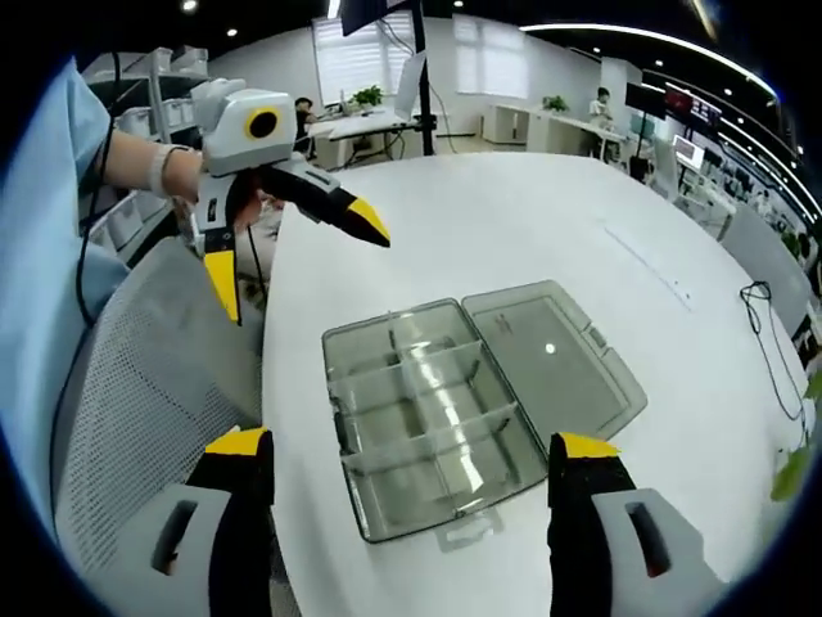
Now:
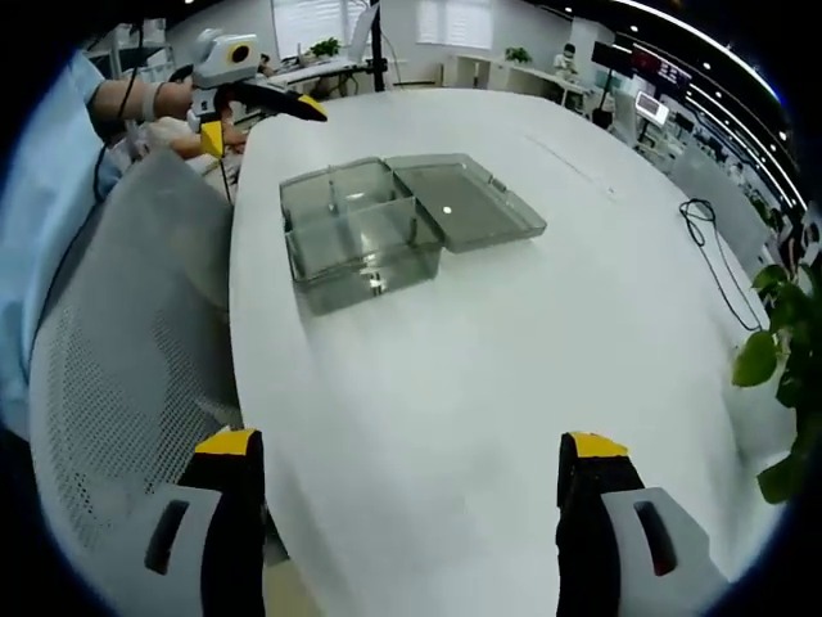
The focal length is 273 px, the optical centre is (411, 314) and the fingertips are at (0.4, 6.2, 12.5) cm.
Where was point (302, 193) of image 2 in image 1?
[353, 345]
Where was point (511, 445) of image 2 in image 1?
out of view
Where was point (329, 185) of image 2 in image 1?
[388, 335]
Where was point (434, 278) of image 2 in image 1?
[522, 489]
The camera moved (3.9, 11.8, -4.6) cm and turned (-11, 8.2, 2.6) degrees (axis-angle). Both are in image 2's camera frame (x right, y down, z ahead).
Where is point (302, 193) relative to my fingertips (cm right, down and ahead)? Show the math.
Match in image 1: (353, 345)
Lens distortion: too large to triangulate
Depth by eye: about 26.0 cm
Right of the camera: about -12.0 cm
Down from the camera: about -13.3 cm
From the fingertips = (right, down, depth) - fingertips = (-12.0, -13.3, 26.0) - (0.4, 6.2, 12.5) = (-12.4, -19.5, 13.5) cm
Between the fingers? no
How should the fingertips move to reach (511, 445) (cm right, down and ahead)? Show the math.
Match in image 1: out of view, so can't triangulate
Depth by eye: about 16.4 cm
Right of the camera: about 6.9 cm
Down from the camera: about 9.1 cm
From the fingertips = (right, down, depth) - fingertips = (6.9, 9.1, 16.4) - (0.4, 6.2, 12.5) = (6.5, 2.9, 3.9) cm
Between the fingers? no
